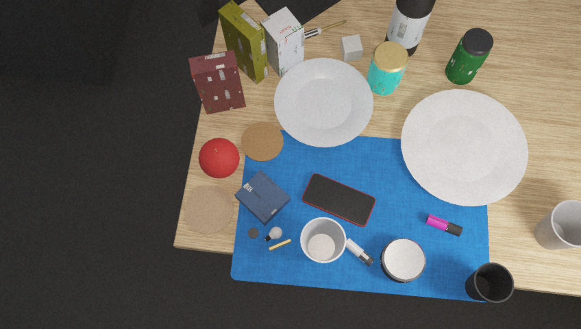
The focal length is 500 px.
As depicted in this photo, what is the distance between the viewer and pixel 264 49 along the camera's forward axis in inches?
41.03

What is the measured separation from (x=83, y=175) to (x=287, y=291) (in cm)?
85.7

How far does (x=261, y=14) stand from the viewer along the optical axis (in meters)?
1.202

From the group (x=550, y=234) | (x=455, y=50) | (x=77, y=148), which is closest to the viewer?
(x=550, y=234)

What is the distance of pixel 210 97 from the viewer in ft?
3.435

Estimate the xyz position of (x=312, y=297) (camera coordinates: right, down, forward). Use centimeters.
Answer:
(7.2, 44.4, 168.6)

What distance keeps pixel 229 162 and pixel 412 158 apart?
382mm

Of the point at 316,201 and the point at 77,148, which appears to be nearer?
the point at 316,201

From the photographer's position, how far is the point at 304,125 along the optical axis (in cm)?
109.5

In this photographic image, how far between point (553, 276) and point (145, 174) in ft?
4.471

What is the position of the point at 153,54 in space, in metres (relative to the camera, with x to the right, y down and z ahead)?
(-0.549, -0.439, 2.010)

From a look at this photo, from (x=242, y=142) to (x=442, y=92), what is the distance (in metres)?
0.452

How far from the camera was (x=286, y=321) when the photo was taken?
1660 millimetres

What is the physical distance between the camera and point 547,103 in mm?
1113

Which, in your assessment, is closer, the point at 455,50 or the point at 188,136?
the point at 455,50

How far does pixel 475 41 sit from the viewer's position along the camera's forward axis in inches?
39.89

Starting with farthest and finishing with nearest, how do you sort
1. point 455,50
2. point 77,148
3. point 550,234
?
1. point 77,148
2. point 455,50
3. point 550,234

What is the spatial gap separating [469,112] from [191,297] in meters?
1.090

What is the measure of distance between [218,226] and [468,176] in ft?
1.738

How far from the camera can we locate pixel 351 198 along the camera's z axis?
103.6 cm

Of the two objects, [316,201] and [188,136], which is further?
[188,136]

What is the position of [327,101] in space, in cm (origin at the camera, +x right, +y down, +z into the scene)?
(8.1, -13.9, 111.5)

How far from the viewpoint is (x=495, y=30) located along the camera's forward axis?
1178 mm
